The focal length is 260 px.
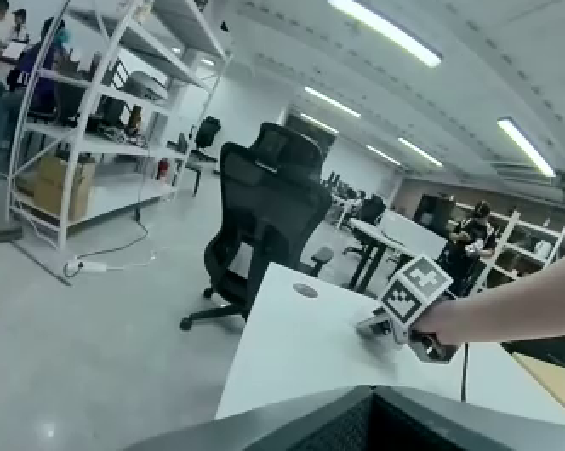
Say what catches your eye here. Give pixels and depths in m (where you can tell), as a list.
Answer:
- table (310, 342): 0.371 m
- metal shelf rack (99, 85)

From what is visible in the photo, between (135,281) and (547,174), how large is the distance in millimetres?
4498

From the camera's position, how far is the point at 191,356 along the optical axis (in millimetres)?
1231

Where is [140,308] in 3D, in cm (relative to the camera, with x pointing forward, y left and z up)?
(143.2, 83.2, -44.1)

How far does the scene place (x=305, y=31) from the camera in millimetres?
3523

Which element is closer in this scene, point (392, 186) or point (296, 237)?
point (296, 237)

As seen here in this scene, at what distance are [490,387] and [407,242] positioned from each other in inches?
84.14

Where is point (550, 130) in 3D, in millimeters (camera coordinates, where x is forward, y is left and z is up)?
(1820, -2827, 1248)

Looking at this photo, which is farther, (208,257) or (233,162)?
(208,257)

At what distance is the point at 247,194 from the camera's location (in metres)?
1.099

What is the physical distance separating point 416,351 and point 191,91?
6981 mm

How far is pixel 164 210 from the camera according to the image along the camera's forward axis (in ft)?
10.107

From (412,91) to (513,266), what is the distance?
3.369 metres

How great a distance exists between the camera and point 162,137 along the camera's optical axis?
3388mm

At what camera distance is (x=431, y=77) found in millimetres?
2909

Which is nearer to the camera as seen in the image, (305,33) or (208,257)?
(208,257)

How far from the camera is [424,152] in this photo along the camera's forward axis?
4.718m

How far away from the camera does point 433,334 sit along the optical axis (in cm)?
31.9
